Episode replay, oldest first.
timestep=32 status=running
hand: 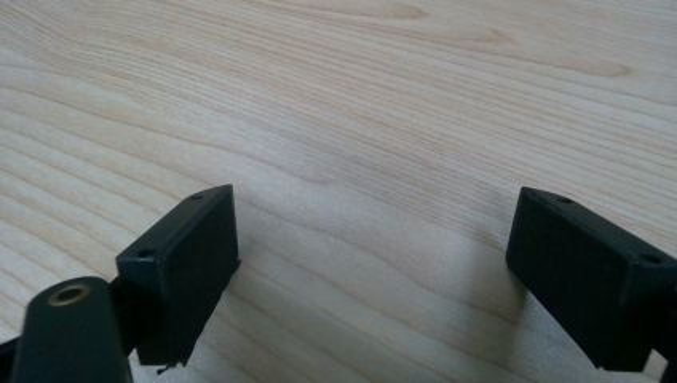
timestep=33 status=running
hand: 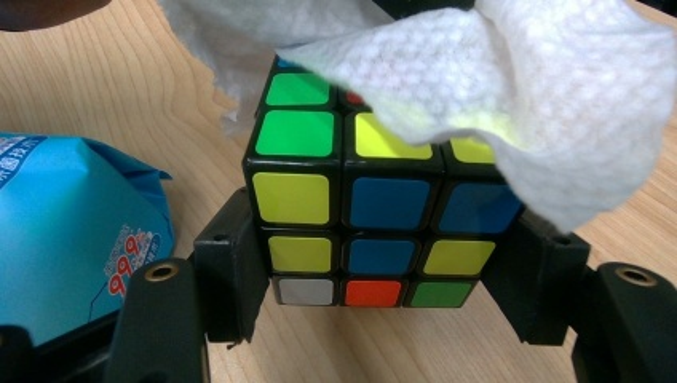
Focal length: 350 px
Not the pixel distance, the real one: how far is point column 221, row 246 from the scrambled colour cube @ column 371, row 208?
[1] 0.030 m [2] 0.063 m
1
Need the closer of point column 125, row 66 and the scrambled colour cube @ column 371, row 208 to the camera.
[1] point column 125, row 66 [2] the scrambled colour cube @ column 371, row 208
2
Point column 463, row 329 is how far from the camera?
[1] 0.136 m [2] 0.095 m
1
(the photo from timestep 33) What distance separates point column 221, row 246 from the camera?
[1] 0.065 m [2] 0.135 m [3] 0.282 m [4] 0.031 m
1
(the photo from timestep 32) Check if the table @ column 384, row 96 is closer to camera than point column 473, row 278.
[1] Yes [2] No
2
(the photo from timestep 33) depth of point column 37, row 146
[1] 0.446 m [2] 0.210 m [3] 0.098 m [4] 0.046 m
3
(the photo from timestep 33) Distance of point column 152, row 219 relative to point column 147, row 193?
0.014 m
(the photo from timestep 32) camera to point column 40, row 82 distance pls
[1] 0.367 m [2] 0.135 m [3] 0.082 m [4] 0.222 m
2
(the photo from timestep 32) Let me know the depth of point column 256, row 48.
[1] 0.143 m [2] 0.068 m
1
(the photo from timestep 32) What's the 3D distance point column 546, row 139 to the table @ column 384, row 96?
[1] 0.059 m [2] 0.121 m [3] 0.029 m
1
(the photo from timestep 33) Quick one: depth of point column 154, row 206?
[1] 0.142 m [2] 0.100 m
1
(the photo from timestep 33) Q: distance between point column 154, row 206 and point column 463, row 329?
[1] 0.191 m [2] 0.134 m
2
